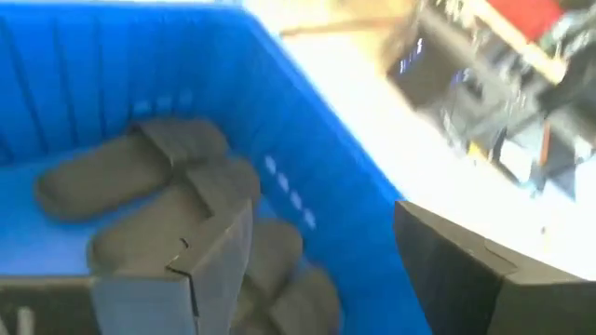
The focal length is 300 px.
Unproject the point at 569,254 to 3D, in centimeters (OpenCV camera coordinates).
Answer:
(224.0, 72.9, 244.7)

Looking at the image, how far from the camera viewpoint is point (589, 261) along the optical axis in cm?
252.2

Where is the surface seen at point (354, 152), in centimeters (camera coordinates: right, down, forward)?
(6.3, -1.5, 32.9)

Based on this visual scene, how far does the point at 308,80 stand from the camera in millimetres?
356

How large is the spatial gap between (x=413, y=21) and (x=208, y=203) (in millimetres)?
2980

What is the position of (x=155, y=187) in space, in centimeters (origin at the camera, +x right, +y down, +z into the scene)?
(-17.0, 2.6, 36.3)

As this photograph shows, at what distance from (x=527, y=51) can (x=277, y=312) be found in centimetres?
274.5

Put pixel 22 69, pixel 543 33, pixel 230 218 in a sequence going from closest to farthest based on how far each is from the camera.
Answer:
pixel 230 218 → pixel 22 69 → pixel 543 33

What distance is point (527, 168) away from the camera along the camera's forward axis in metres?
2.677

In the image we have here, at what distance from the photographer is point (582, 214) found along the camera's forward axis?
2943 millimetres

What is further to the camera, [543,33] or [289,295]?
[543,33]

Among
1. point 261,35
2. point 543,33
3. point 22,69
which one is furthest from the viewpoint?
point 543,33

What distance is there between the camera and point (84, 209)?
12.32 inches

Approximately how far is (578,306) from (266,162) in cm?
40.1

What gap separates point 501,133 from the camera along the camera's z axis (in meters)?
2.845

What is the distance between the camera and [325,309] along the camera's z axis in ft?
1.209

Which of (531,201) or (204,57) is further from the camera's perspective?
(531,201)

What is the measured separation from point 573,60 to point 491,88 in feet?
1.804

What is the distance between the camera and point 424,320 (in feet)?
1.016

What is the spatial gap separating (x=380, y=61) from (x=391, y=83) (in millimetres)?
287

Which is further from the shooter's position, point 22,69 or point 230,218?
point 22,69

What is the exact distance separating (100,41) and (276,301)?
0.322 meters

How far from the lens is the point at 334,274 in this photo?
408mm
